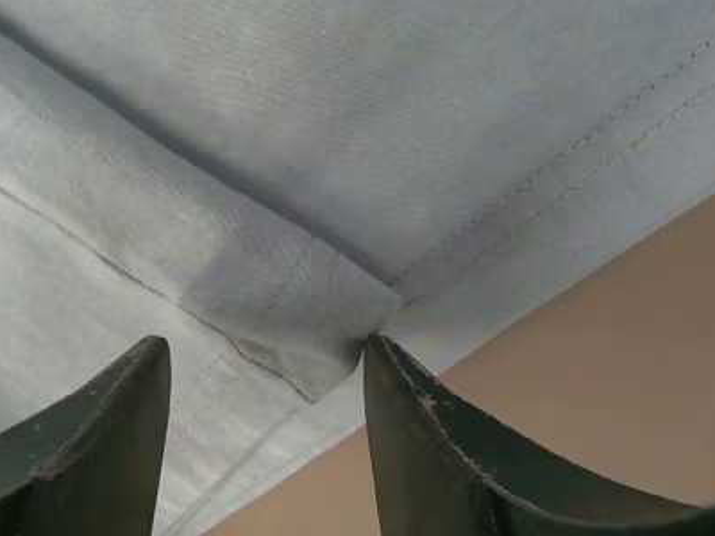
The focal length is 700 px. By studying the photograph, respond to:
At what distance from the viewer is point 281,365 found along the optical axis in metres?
0.169

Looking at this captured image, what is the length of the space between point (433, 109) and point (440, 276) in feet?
0.122

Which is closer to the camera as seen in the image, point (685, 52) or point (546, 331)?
point (685, 52)

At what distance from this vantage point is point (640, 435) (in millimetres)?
172

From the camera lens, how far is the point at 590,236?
0.148m

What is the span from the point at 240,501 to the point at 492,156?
11.9 centimetres

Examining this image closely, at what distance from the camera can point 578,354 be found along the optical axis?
0.163 metres

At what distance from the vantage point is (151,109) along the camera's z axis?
14.1cm

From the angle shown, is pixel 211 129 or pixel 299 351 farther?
pixel 299 351

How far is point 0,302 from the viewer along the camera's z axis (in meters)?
0.170

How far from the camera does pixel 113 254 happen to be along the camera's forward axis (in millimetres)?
158

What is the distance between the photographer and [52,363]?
0.585 ft

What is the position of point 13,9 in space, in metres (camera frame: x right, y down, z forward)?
(-0.069, -0.052, 0.133)

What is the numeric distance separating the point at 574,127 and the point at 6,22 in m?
0.115

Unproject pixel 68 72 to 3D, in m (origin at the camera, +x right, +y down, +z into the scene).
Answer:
(-0.060, -0.041, 0.139)

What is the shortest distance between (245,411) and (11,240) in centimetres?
7.2

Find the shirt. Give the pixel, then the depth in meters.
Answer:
(302, 304), 0.156 meters
